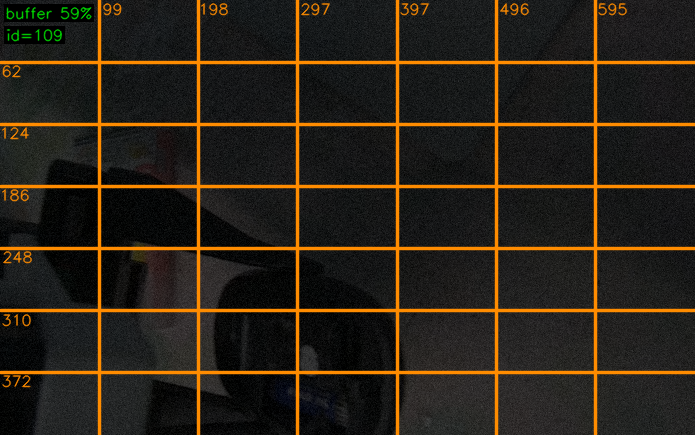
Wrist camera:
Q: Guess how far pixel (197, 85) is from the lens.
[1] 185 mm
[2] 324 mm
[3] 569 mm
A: 2
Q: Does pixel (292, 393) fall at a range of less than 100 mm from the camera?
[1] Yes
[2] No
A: 2
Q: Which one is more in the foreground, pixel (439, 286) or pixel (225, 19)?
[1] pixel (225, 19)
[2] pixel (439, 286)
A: 2
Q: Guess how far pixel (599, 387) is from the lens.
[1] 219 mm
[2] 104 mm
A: 1
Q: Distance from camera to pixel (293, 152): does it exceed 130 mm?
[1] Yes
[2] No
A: 1
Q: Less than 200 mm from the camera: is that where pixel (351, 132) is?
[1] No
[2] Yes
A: 1
